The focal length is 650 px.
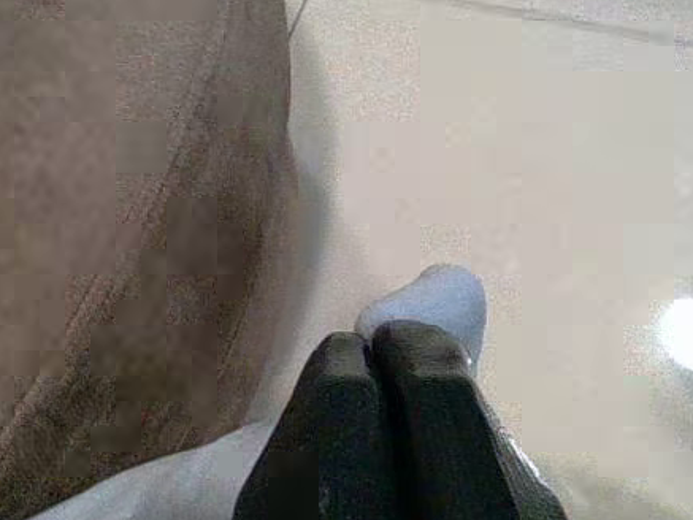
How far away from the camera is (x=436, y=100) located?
64.0 cm

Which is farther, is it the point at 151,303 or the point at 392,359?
the point at 151,303

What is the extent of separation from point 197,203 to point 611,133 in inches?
18.90

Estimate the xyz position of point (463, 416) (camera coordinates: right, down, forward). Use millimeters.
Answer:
(12, 16, 68)

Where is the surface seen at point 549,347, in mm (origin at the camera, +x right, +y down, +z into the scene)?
(165, 73, 533)

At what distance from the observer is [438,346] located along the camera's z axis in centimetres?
8.5

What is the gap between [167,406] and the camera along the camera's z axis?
24.3cm

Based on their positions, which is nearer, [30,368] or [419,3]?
[30,368]

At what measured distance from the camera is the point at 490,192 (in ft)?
1.95

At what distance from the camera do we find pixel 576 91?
0.63 meters

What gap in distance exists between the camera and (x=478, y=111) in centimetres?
63.0

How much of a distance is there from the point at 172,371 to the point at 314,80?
48.3 cm

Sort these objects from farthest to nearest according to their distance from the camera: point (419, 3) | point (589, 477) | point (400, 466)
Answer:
point (419, 3)
point (589, 477)
point (400, 466)

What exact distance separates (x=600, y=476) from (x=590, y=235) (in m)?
0.20

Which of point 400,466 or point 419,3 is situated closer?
point 400,466

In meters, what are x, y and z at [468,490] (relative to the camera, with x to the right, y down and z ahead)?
(0.011, 0.022, 0.060)

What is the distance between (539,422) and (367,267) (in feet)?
0.64

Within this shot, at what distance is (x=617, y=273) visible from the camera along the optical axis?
1.813 ft

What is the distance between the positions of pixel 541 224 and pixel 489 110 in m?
0.13

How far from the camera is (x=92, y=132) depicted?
0.20 m

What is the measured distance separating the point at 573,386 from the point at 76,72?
44.4cm

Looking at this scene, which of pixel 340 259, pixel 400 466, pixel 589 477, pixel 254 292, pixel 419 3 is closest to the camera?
pixel 400 466

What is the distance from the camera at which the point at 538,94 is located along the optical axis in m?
0.63
